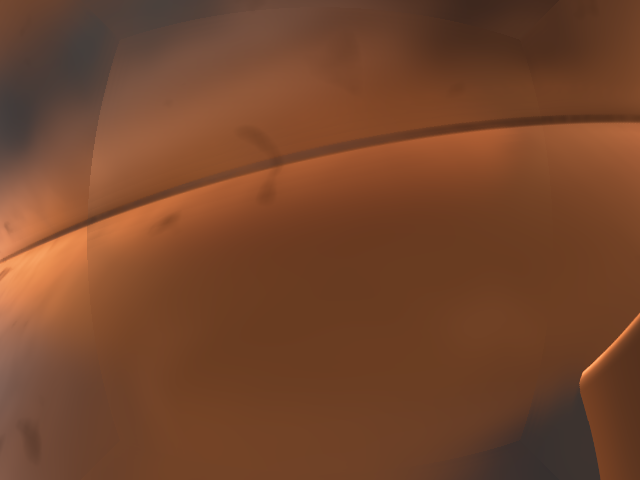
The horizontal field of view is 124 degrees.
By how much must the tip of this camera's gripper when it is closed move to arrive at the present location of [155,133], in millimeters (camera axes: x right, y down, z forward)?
(-49, 1, -100)

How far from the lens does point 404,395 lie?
22 millimetres

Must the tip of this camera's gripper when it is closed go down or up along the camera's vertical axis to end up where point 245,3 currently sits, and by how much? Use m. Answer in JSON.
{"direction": "up", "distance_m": 0.017}

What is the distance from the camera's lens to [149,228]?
57 millimetres

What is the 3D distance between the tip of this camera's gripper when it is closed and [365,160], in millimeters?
104

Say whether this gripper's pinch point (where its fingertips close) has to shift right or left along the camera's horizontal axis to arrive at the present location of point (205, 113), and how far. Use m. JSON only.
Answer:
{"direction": "left", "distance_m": 0.035}

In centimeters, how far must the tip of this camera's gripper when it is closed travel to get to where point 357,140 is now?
9.9

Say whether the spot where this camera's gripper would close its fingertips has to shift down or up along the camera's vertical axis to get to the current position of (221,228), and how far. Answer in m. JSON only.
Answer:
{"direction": "down", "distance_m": 0.022}

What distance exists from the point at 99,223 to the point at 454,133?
0.312 feet

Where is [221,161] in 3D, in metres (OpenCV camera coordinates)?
(-0.022, -0.017, 0.061)

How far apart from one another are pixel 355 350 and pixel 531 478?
0.80 inches

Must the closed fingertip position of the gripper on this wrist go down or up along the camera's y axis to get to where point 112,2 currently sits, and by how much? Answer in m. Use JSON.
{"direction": "up", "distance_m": 0.023}

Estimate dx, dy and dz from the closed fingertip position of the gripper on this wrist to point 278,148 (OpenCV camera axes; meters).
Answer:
(-0.021, 0.005, -0.097)

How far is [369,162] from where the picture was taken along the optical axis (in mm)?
52

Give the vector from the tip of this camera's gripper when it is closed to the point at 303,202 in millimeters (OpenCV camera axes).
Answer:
(-15, 18, -109)

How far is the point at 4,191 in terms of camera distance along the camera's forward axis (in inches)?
2.55

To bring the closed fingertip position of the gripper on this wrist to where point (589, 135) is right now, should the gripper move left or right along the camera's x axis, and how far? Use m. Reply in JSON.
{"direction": "right", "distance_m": 0.045}

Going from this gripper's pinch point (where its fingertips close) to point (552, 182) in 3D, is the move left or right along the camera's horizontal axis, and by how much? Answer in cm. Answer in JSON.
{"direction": "right", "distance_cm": 2.4}

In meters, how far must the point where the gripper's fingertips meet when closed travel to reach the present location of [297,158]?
0.10

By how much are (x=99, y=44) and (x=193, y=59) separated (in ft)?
0.08
